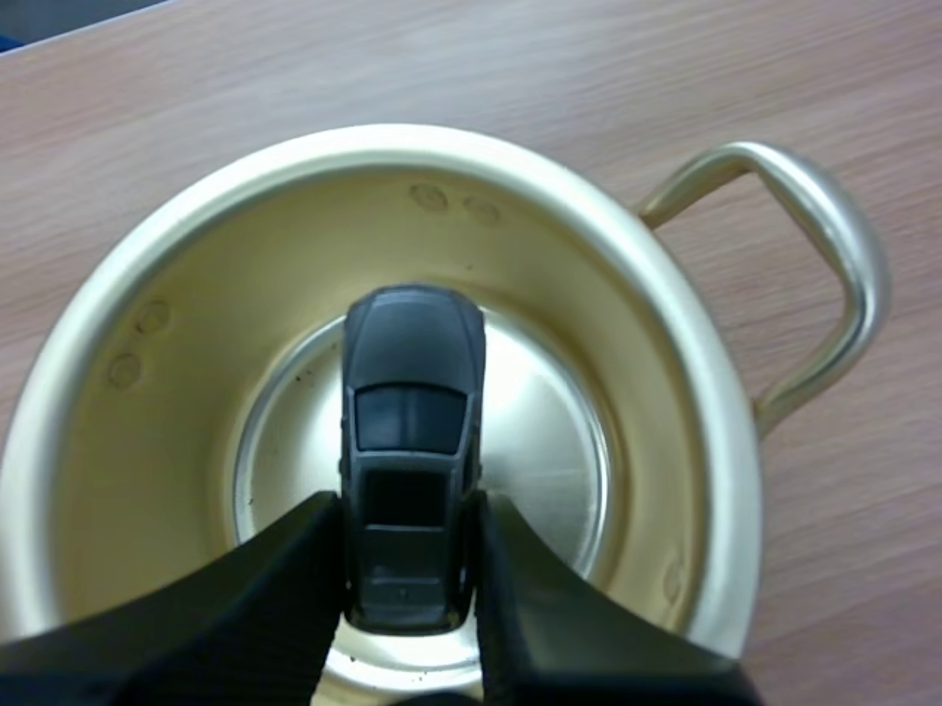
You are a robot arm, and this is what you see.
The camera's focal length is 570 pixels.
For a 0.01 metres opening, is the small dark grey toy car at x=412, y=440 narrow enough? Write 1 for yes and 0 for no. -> 0
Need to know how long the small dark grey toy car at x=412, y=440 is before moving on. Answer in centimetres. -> 6.7 centimetres
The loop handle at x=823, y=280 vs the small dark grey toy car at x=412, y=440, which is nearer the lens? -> the small dark grey toy car
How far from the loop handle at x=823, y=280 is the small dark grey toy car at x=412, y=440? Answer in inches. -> 6.1 inches
